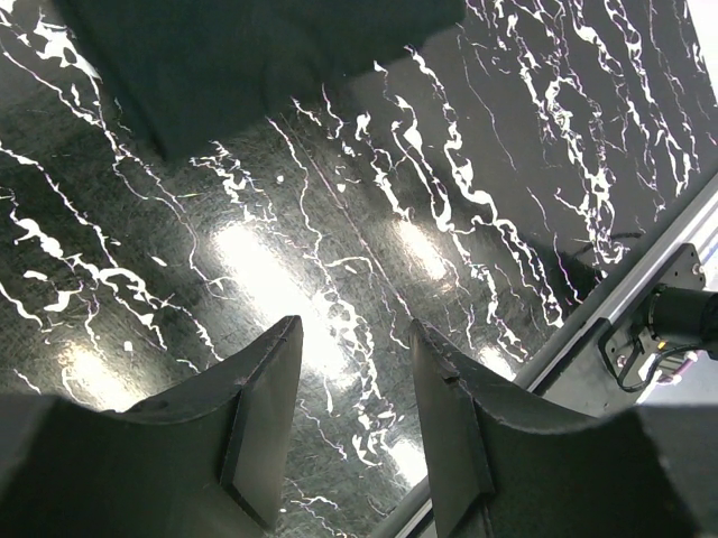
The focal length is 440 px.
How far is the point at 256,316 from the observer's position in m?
0.32

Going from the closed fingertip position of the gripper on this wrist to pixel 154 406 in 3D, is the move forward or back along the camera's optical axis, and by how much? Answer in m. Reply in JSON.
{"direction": "back", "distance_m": 0.077}

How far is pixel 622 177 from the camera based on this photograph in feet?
1.60

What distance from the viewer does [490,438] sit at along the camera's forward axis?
0.06 m

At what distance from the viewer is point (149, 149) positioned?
28.3cm

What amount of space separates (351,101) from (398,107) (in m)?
0.04

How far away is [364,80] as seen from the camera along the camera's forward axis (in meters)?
0.34

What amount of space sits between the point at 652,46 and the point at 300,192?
0.46m

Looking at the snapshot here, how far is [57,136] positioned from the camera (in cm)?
26.1

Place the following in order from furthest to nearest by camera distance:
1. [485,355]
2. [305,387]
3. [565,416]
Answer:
[485,355] > [305,387] > [565,416]

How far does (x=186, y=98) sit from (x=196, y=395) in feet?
0.88

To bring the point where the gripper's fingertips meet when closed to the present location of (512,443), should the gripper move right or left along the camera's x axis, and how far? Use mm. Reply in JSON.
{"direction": "right", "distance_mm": 21}

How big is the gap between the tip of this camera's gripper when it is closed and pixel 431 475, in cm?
5.3

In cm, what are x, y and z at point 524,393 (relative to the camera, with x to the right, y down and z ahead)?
(3.2, 2.4, 8.5)

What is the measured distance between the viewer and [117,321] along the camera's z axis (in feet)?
0.93

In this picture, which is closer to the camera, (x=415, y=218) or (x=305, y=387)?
(x=305, y=387)

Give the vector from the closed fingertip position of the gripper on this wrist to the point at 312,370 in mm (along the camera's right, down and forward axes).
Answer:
(-36, 57, 194)

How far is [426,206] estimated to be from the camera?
0.38 metres

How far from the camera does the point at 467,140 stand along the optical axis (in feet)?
1.29

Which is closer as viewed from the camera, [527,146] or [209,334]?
[209,334]

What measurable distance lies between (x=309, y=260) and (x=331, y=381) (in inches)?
3.92

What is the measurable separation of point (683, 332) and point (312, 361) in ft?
1.35

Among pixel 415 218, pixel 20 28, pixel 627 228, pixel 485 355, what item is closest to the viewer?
pixel 20 28

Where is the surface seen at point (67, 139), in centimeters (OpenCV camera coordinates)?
(-17.8, -8.1, 26.3)

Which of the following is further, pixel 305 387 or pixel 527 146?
pixel 527 146

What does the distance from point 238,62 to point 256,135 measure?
0.166 ft

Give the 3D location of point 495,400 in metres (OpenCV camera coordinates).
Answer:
(0.025, 0.023, 0.079)
